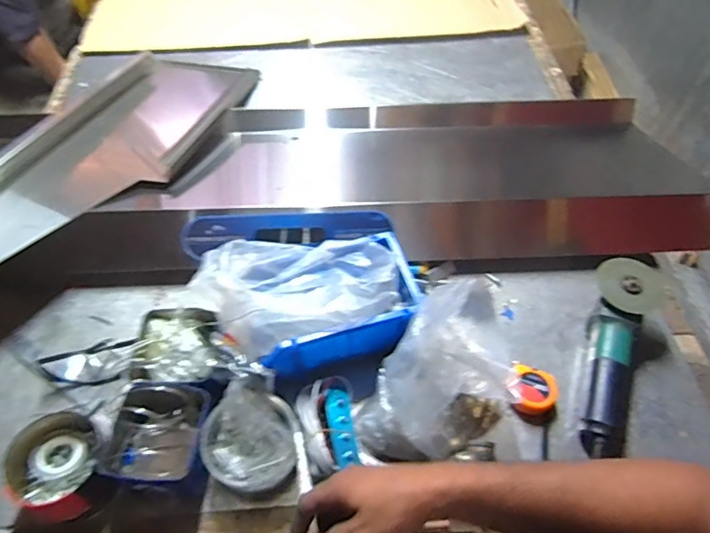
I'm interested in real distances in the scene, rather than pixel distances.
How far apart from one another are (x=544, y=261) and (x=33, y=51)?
6.478 ft

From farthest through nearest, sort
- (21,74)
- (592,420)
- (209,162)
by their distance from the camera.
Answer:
1. (21,74)
2. (209,162)
3. (592,420)

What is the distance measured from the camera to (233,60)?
1245mm

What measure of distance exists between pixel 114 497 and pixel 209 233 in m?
0.396

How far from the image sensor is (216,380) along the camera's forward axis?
2.247ft

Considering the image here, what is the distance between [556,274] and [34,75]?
226.1cm

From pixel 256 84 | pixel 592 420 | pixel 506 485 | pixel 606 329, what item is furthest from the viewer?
pixel 256 84

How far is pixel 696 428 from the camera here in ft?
2.512

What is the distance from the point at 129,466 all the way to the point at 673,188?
1.138 metres

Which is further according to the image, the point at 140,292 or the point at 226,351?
the point at 140,292

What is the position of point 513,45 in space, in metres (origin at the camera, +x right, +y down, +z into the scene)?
(0.407, -0.568, 1.341)

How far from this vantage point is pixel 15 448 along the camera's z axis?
595 mm

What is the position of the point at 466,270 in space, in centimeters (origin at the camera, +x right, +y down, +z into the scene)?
(19.4, 0.7, 90.8)

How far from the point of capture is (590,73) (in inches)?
98.21

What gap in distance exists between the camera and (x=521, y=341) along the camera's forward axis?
83.8cm

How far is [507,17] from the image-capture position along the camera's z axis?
147.3 centimetres

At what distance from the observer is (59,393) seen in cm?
74.5

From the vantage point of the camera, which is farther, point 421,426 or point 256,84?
point 256,84

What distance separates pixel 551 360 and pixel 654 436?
0.173 metres

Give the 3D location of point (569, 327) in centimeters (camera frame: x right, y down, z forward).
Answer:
(35.5, 10.0, 86.2)

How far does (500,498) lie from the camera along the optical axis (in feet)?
1.400

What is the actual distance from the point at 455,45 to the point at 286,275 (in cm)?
90.6

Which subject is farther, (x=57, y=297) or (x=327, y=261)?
(x=57, y=297)
